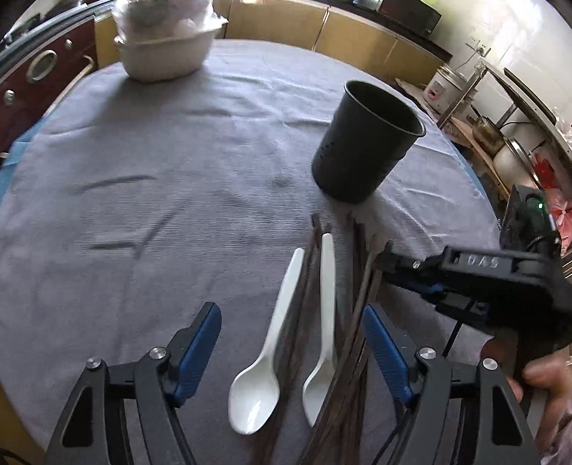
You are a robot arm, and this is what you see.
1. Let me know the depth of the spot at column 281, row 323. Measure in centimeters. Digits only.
16.0
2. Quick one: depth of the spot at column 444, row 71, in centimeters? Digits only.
75.5
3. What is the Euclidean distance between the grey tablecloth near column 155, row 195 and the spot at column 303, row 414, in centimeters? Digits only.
21.5
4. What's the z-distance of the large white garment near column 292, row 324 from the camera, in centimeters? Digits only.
Large white garment not visible
